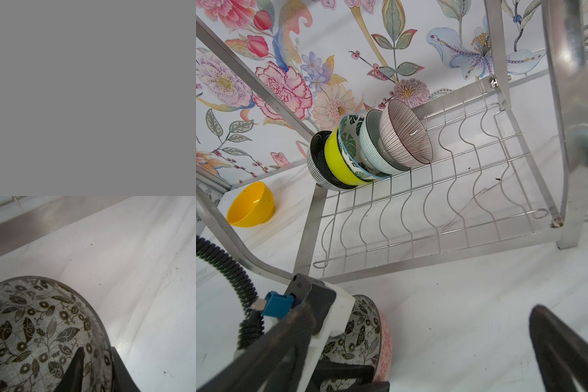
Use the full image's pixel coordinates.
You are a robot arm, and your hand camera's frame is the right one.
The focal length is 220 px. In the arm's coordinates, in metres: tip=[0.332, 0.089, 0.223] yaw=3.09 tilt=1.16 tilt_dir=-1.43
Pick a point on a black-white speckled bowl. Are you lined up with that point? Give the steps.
Black-white speckled bowl: at (317, 163)
Going straight down, the gripper lands at: (491, 353)
Offset right in the picture ≈ -0.214 m
Offset up in the picture ≈ 0.244 m
Picture right, in the arm's axes = (cos(yaw), sin(yaw)) = (cos(3.09), sin(3.09)) = (-0.999, 0.052)
Picture up, in the arm's axes = (-sin(yaw), cos(yaw)) = (-0.052, -0.999)
Move = offset right * picture right + offset up * picture up = -0.214 * (-0.999, 0.052) + 0.244 * (-0.052, -0.999) = (0.201, -0.255) m
Target = tip + move = (0.332, 0.089) + (0.201, -0.255) = (0.533, -0.166) m
Distance to move = sqrt(0.201^2 + (-0.255)^2) = 0.325 m
Lined up (within 0.02 m)? 0.325 >= 0.02, so no
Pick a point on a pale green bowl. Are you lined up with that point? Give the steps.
Pale green bowl: at (371, 146)
Going straight down, the gripper lands at: (491, 353)
Offset right in the picture ≈ -0.111 m
Offset up in the picture ≈ 0.241 m
Picture right, in the arm's axes = (cos(yaw), sin(yaw)) = (cos(3.09), sin(3.09)) = (-0.999, 0.052)
Picture up, in the arm's axes = (-sin(yaw), cos(yaw)) = (-0.052, -0.999)
Move = offset right * picture right + offset up * picture up = -0.111 * (-0.999, 0.052) + 0.241 * (-0.052, -0.999) = (0.098, -0.247) m
Target = tip + move = (0.332, 0.089) + (0.098, -0.247) = (0.430, -0.158) m
Distance to move = sqrt(0.098^2 + (-0.247)^2) = 0.266 m
Lined up (within 0.02 m)? 0.266 >= 0.02, so no
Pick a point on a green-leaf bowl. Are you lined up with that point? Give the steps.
Green-leaf bowl: at (353, 137)
Going straight down, the gripper lands at: (491, 353)
Offset right in the picture ≈ -0.165 m
Offset up in the picture ≈ 0.301 m
Picture right, in the arm's axes = (cos(yaw), sin(yaw)) = (cos(3.09), sin(3.09)) = (-0.999, 0.052)
Picture up, in the arm's axes = (-sin(yaw), cos(yaw)) = (-0.052, -0.999)
Move = offset right * picture right + offset up * picture up = -0.165 * (-0.999, 0.052) + 0.301 * (-0.052, -0.999) = (0.149, -0.309) m
Target = tip + move = (0.332, 0.089) + (0.149, -0.309) = (0.481, -0.220) m
Distance to move = sqrt(0.149^2 + (-0.309)^2) = 0.343 m
Lined up (within 0.02 m)? 0.343 >= 0.02, so no
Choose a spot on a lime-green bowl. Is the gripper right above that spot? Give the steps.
Lime-green bowl: at (337, 163)
Going straight down, the gripper lands at: (491, 353)
Offset right in the picture ≈ -0.177 m
Offset up in the picture ≈ 0.238 m
Picture right, in the arm's axes = (cos(yaw), sin(yaw)) = (cos(3.09), sin(3.09)) = (-0.999, 0.052)
Picture up, in the arm's axes = (-sin(yaw), cos(yaw)) = (-0.052, -0.999)
Move = offset right * picture right + offset up * picture up = -0.177 * (-0.999, 0.052) + 0.238 * (-0.052, -0.999) = (0.164, -0.247) m
Target = tip + move = (0.332, 0.089) + (0.164, -0.247) = (0.496, -0.158) m
Distance to move = sqrt(0.164^2 + (-0.247)^2) = 0.296 m
Lined up (within 0.02 m)? 0.296 >= 0.02, so no
